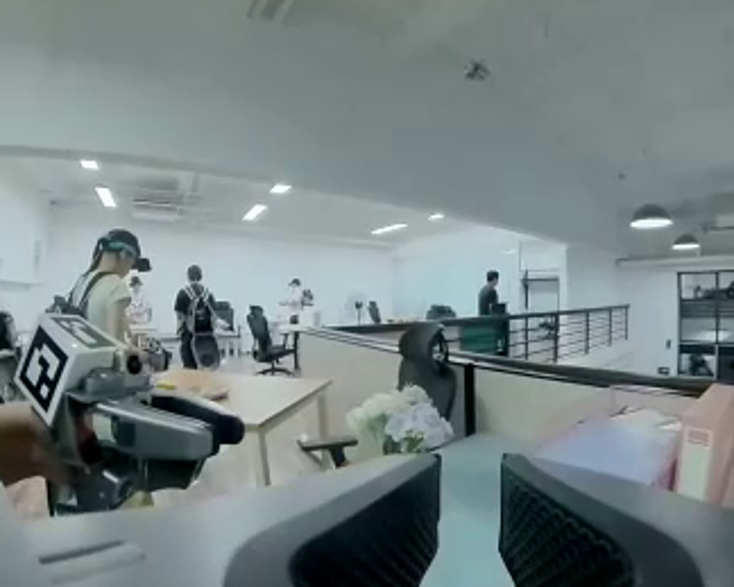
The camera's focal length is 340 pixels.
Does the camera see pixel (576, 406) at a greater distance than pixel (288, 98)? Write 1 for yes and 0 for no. 0
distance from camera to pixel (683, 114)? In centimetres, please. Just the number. 253.8
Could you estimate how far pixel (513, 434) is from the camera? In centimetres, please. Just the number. 105.9
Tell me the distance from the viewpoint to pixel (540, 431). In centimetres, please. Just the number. 96.5
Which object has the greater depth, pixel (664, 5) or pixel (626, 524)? pixel (664, 5)
